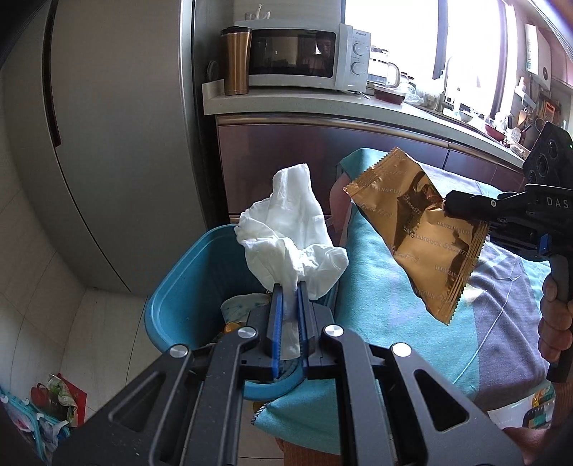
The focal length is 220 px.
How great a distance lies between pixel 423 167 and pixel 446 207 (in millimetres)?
330

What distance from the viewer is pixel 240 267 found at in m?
0.338

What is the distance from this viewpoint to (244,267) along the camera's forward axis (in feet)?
1.107

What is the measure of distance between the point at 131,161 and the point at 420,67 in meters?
1.511

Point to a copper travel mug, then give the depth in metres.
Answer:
(235, 61), 0.434 metres

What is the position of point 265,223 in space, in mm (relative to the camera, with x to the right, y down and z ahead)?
(-15, -6, 147)

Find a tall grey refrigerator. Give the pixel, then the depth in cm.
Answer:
(107, 143), 39.6 cm

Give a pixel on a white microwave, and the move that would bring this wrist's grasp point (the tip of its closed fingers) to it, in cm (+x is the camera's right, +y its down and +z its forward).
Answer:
[304, 57], offset (5.4, -58.4, 40.3)

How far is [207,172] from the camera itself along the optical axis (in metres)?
0.583

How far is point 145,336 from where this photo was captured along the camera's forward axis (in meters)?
0.748

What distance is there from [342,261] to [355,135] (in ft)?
1.704

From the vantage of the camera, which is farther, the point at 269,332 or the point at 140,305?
the point at 140,305

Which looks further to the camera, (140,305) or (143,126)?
(140,305)

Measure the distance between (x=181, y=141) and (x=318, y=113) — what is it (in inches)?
13.58

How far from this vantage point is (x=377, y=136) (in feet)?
1.762

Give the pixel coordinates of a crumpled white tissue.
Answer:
(290,233)

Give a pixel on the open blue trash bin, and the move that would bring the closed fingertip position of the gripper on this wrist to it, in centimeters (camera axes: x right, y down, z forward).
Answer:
(172,301), offset (-14.5, 5.2, 11.0)

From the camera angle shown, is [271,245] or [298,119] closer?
[271,245]

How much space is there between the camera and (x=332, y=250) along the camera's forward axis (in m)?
0.127

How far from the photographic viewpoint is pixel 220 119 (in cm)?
49.8

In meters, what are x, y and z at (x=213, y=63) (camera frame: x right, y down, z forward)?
(-0.209, -0.472, 0.457)

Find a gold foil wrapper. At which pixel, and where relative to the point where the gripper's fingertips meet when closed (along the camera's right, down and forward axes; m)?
(419, 233), offset (0.087, -0.034, -0.004)

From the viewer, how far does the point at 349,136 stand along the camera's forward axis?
53.9 cm
